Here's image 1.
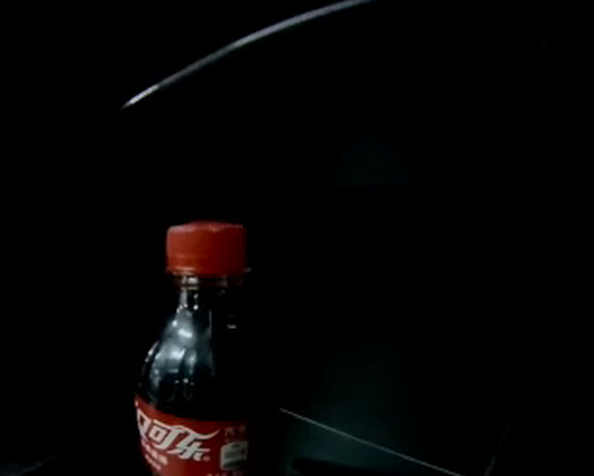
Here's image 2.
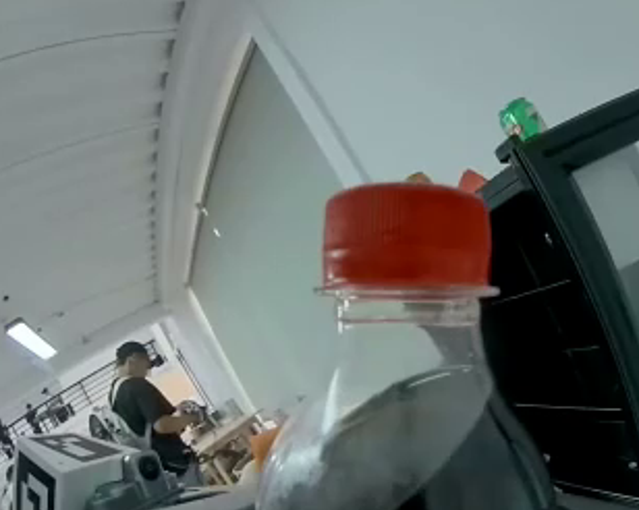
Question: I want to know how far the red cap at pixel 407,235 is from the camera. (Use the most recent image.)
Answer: 7.3 centimetres

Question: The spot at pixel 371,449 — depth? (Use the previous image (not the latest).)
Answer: 24.1 centimetres

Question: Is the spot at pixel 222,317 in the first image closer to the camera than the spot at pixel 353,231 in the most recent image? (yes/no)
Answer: No

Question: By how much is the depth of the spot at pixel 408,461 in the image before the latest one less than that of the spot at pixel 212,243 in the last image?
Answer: 282.0 centimetres

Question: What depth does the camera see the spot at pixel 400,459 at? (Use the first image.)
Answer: 22.9 centimetres

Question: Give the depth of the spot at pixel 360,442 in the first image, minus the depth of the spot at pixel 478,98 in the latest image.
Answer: -50.2 centimetres

